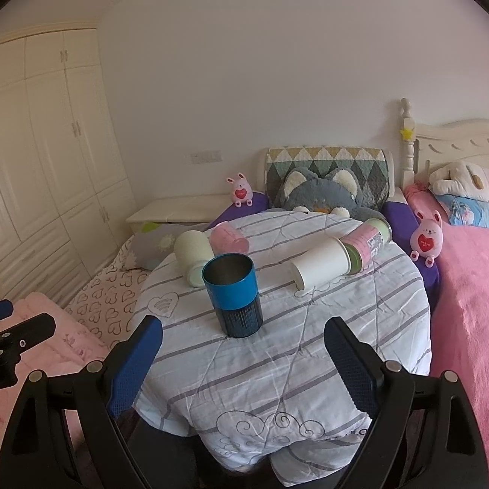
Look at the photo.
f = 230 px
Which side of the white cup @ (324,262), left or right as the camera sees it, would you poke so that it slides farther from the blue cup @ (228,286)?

Left.

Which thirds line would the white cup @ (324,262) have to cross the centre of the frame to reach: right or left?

Left.

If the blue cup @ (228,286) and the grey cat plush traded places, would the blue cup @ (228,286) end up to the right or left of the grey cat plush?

Right.

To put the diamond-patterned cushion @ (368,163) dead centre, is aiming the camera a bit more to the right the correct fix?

Yes.

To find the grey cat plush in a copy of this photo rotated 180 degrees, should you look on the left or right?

Left.

